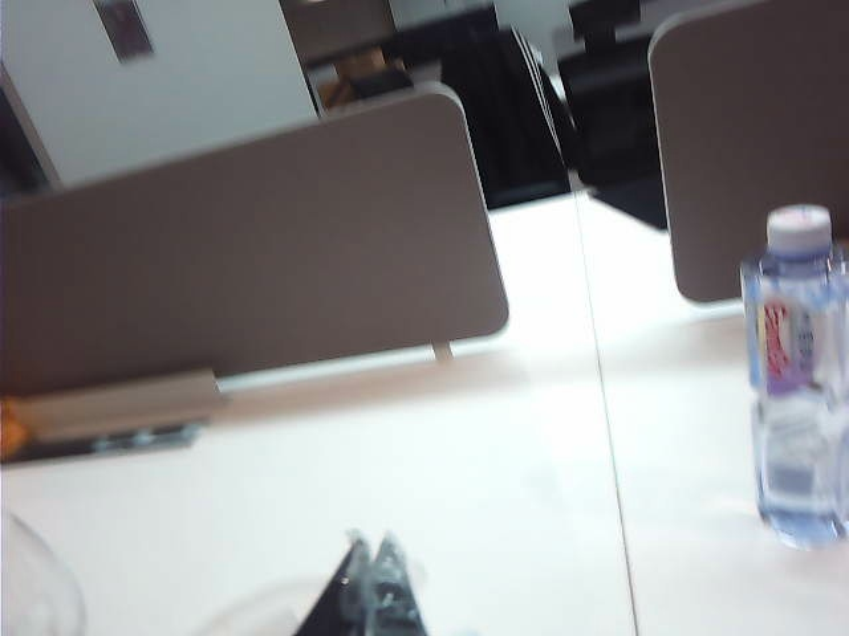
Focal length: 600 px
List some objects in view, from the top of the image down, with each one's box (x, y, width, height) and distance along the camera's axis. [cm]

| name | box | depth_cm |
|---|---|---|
| gray desk divider | [650, 0, 199, 301] | 59.3 |
| black office chair | [558, 0, 101, 187] | 277.2 |
| black office chair | [349, 66, 64, 33] | 272.0 |
| gray desk divider | [0, 87, 508, 309] | 73.3 |
| clear plastic lid | [767, 204, 65, 53] | 33.7 |
| clear plastic water bottle | [742, 205, 107, 342] | 34.2 |
| orange object | [0, 399, 31, 62] | 89.5 |
| clear glass bowl | [1, 510, 84, 126] | 57.3 |

